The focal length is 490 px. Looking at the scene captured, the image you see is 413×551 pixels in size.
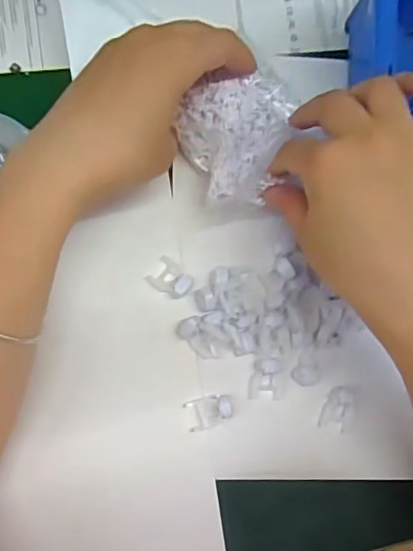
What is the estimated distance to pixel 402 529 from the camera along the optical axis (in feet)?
1.111

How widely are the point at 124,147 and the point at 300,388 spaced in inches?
7.87

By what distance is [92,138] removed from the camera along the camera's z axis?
10.54 inches

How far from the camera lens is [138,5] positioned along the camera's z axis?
39.9 cm

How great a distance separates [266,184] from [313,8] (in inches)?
6.52

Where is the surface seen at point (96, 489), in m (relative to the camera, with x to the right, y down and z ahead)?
(-0.073, 0.145, 0.301)

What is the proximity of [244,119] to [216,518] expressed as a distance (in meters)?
0.264

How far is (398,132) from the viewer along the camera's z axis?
0.288 m

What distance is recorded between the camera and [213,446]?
32.8 centimetres

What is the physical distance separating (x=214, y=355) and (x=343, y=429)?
0.355 ft

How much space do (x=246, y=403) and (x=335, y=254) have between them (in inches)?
4.73

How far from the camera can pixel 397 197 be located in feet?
0.912

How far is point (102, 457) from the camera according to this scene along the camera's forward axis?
30.8 centimetres

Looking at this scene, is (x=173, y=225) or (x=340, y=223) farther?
(x=173, y=225)

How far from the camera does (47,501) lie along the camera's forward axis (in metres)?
0.288

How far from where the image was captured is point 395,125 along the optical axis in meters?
0.292

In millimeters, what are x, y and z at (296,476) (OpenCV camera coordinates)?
(64, 147, 344)

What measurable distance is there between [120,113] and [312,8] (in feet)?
0.772

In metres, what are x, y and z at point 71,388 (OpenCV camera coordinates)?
(-0.091, 0.077, 0.313)
